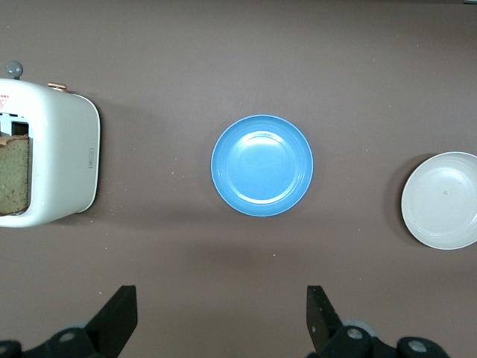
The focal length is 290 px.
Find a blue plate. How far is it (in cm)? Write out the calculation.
Position in the image: (262, 165)
Edge pixels: (211, 165), (313, 165)
Span in pixels = 313 - 211 = 102 px
Physical span ~ 19.9 cm
Depth = focal length * physical span / span in pixels = 290 * 19.9 / 102 = 56.6 cm
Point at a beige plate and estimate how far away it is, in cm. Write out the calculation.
Position in the image: (441, 199)
Edge pixels: (438, 154), (438, 248)
Span in pixels = 248 - 154 = 94 px
Physical span ~ 19.2 cm
Depth = focal length * physical span / span in pixels = 290 * 19.2 / 94 = 59.2 cm
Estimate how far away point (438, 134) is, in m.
0.581
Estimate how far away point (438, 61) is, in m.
0.566
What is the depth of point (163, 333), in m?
0.628
